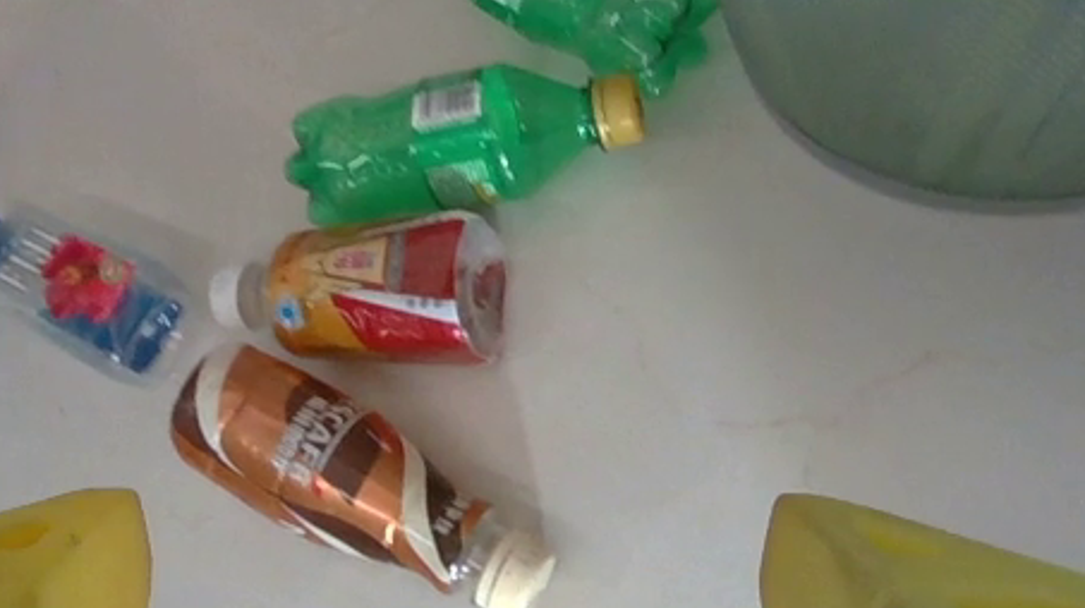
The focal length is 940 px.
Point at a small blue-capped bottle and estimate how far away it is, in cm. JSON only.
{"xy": [104, 300], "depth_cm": 45.2}
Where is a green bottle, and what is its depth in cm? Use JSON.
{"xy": [477, 137], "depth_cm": 39.4}
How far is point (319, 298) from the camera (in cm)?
39.2
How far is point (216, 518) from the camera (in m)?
0.43
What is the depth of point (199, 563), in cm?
42.4
